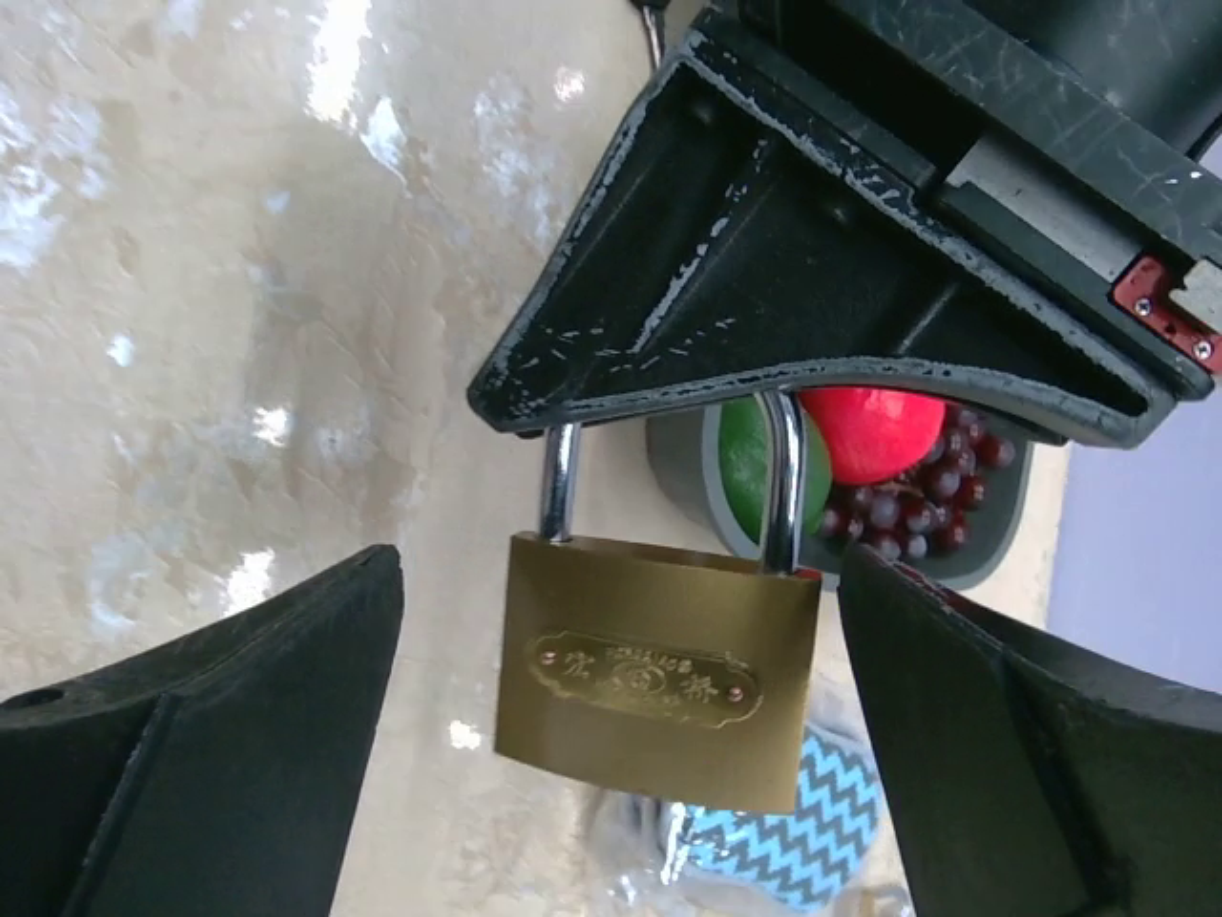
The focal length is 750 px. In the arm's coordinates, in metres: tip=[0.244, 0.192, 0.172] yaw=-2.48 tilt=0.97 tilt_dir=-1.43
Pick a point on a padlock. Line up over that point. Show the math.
Padlock: at (655, 663)
Spot straight below the gripper: (599, 555)
Gap right in the image ≈ 0.007 m
Gap up in the image ≈ -0.021 m
Image right, in the arm's axes = (cos(yaw), sin(yaw)) = (cos(-2.48), sin(-2.48)) = (-0.789, -0.614)
Image up, in the arm's axes = (-sin(yaw), cos(yaw)) = (0.614, -0.789)
Move = gap right * image right + gap up * image up = 0.007 * (-0.789, -0.614) + (-0.021) * (0.614, -0.789) = (-0.018, 0.012) m
Target = tip + move = (0.244, 0.192) + (-0.018, 0.012) = (0.226, 0.204) m
Distance to move = sqrt((-0.018)^2 + 0.012^2) = 0.022 m
Already lined up (within 0.02 m)? 0.022 >= 0.02, so no
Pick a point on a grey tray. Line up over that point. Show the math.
Grey tray: at (680, 440)
Spot straight below the gripper: (599, 555)
Gap right in the image ≈ 0.117 m
Gap up in the image ≈ 0.018 m
Image right, in the arm's axes = (cos(yaw), sin(yaw)) = (cos(-2.48), sin(-2.48)) = (-0.789, -0.614)
Image up, in the arm's axes = (-sin(yaw), cos(yaw)) = (0.614, -0.789)
Move = gap right * image right + gap up * image up = 0.117 * (-0.789, -0.614) + 0.018 * (0.614, -0.789) = (-0.081, -0.086) m
Target = tip + move = (0.244, 0.192) + (-0.081, -0.086) = (0.163, 0.106) m
Distance to move = sqrt((-0.081)^2 + (-0.086)^2) = 0.118 m
Already lined up (within 0.02 m)? 0.118 >= 0.02, so no
